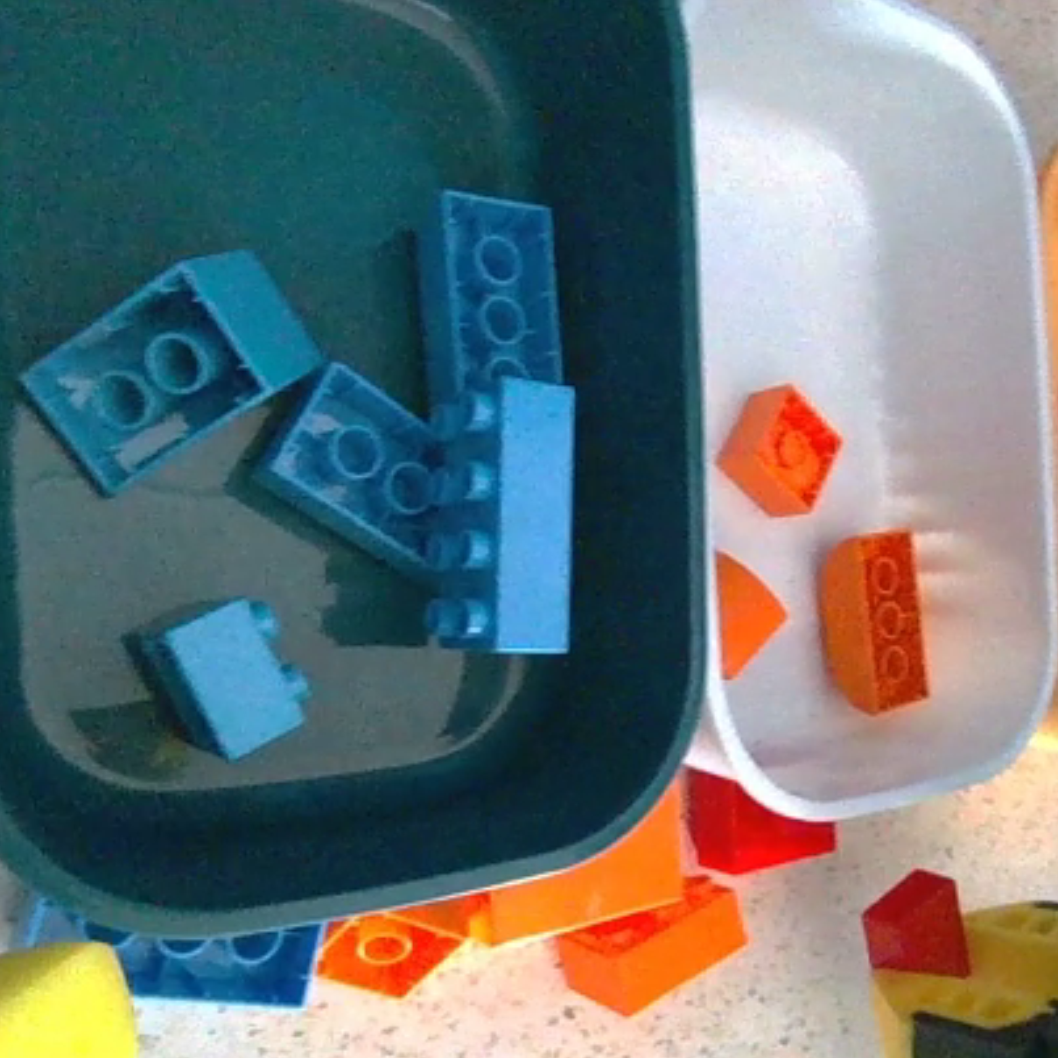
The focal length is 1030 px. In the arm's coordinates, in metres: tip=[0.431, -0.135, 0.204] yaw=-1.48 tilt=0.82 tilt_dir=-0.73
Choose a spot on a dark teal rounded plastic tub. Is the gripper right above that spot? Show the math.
Dark teal rounded plastic tub: at (305, 838)
Going straight down, the gripper lands at: (159, 803)
Error right in the picture ≈ 0.028 m
Error up in the picture ≈ -0.008 m
Picture right, in the arm's axes = (cos(yaw), sin(yaw)) = (cos(-1.48), sin(-1.48)) = (0.091, -0.996)
Picture up, in the arm's axes = (-sin(yaw), cos(yaw)) = (0.996, 0.091)
Move = error right × picture right + error up × picture up = 0.028 × (0.091, -0.996) + (-0.008) × (0.996, 0.091) = (-0.005, -0.029) m
Target = tip + move = (0.431, -0.135) + (-0.005, -0.029) = (0.426, -0.164) m
Length of the move = √((-0.005)² + (-0.029)²) = 0.029 m
Lined up (within 0.02 m)? 0.029 ≥ 0.02, so no
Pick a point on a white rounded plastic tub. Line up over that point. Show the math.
White rounded plastic tub: at (880, 234)
Going straight down, the gripper lands at: (159, 803)
Error right in the picture ≈ 0.248 m
Error up in the picture ≈ 0.198 m
Picture right, in the arm's axes = (cos(yaw), sin(yaw)) = (cos(-1.48), sin(-1.48)) = (0.091, -0.996)
Picture up, in the arm's axes = (-sin(yaw), cos(yaw)) = (0.996, 0.091)
Move = error right × picture right + error up × picture up = 0.248 × (0.091, -0.996) + 0.198 × (0.996, 0.091) = (0.220, -0.229) m
Target = tip + move = (0.431, -0.135) + (0.220, -0.229) = (0.651, -0.364) m
Length of the move = √(0.220² + (-0.229)²) = 0.318 m
Lined up before moving (within 0.02 m)? 0.318 ≥ 0.02, so no
